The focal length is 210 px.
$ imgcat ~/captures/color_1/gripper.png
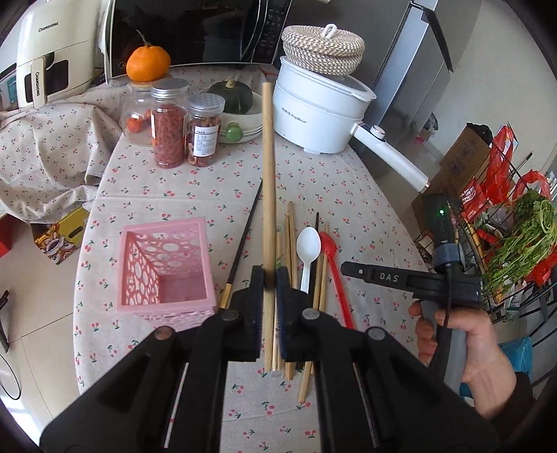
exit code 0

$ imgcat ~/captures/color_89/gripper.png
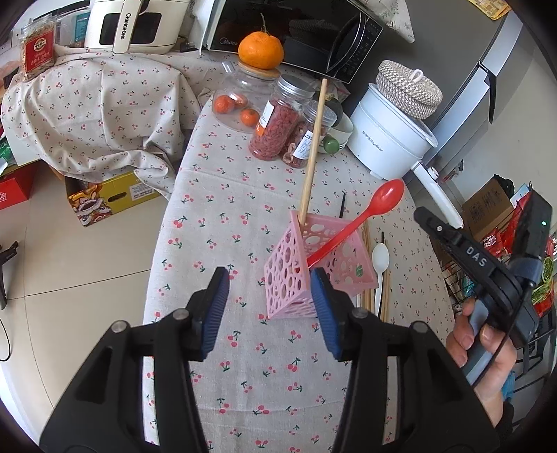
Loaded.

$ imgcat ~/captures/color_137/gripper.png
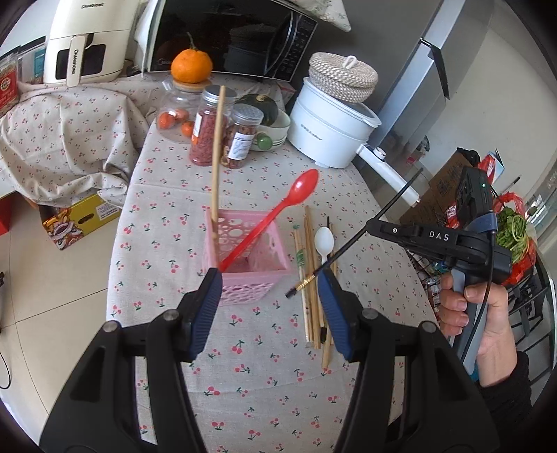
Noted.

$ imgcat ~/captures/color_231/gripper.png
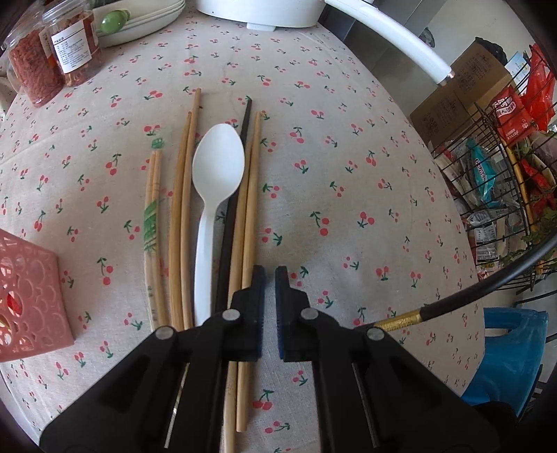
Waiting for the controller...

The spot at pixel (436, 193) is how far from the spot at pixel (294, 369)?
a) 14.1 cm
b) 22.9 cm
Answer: b
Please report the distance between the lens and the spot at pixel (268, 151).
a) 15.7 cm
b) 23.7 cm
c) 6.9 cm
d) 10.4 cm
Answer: a
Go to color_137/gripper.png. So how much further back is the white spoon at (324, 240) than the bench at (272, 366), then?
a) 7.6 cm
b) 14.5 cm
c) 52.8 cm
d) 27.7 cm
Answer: b
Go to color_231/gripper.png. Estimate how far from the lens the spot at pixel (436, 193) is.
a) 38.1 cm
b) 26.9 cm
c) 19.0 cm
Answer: c
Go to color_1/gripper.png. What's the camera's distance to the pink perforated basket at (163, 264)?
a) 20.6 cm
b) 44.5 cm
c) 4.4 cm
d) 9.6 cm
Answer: a
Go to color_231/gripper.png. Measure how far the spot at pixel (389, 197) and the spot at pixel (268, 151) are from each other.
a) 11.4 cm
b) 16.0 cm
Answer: a
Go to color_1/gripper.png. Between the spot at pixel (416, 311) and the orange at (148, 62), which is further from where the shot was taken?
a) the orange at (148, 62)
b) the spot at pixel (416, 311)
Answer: a
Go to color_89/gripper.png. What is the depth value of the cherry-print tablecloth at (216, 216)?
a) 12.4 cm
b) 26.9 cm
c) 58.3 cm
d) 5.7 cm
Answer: b
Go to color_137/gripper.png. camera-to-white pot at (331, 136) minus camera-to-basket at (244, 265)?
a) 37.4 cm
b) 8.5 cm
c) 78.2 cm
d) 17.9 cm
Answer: d
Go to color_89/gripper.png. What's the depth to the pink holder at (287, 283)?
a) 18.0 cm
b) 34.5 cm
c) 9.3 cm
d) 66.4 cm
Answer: a
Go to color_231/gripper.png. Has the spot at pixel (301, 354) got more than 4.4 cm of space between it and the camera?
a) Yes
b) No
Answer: a
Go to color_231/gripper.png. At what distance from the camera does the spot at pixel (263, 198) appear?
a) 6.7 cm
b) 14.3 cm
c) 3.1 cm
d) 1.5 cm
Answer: b
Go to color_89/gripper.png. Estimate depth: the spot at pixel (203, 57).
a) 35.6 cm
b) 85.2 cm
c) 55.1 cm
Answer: a
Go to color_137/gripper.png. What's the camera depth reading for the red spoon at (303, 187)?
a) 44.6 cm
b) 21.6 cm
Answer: b
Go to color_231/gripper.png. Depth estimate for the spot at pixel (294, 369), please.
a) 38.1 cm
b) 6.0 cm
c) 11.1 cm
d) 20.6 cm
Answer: c
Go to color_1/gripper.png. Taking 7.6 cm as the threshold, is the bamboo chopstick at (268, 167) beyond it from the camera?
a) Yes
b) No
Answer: a
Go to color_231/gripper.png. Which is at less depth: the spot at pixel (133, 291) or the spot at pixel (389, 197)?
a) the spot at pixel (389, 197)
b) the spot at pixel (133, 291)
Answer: b
